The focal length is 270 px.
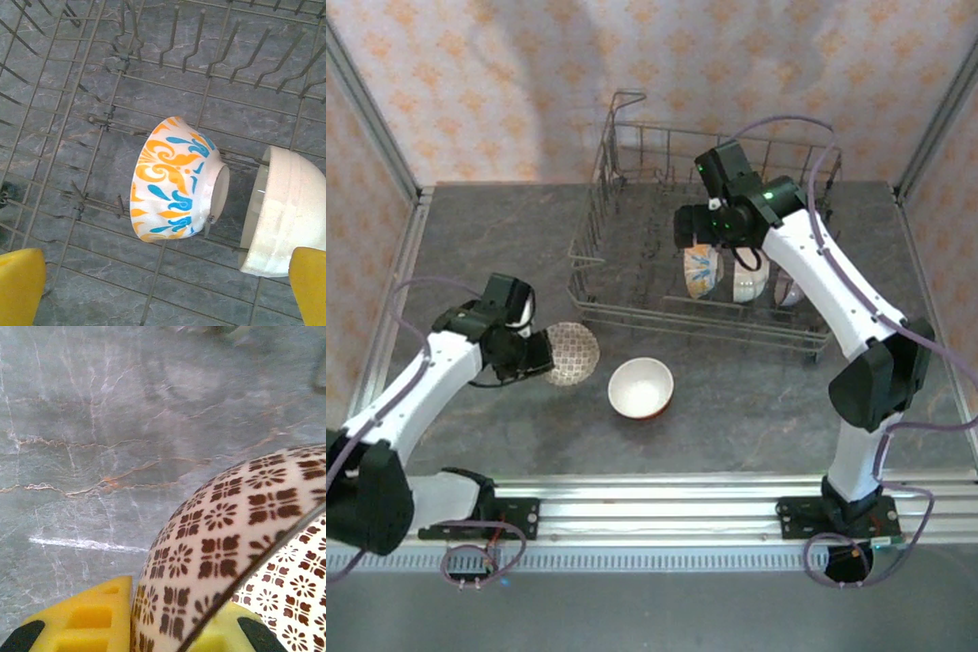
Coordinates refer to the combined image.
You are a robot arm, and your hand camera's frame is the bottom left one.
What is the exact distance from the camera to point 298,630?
125 mm

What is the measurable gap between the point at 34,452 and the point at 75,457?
0.023 m

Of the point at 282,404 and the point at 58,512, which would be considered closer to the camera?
the point at 58,512

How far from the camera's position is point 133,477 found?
171 mm

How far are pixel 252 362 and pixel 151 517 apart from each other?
122 millimetres

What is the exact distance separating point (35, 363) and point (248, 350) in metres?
0.131

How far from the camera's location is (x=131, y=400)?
15.8 centimetres

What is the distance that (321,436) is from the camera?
216 mm

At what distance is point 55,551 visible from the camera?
0.166m

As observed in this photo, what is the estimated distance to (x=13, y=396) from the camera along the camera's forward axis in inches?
5.34

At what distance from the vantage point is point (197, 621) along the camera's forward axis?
4.3cm

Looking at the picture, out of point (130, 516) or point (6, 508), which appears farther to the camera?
point (130, 516)

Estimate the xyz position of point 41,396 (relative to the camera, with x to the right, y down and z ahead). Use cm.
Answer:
(-6.6, -5.0, 14.0)

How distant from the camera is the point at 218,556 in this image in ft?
0.153

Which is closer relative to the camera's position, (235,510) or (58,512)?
(235,510)

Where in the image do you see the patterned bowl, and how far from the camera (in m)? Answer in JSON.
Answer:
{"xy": [236, 523], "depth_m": 0.049}

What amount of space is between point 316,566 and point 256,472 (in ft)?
0.287

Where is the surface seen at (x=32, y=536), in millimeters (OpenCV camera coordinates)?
(-80, 29, 158)
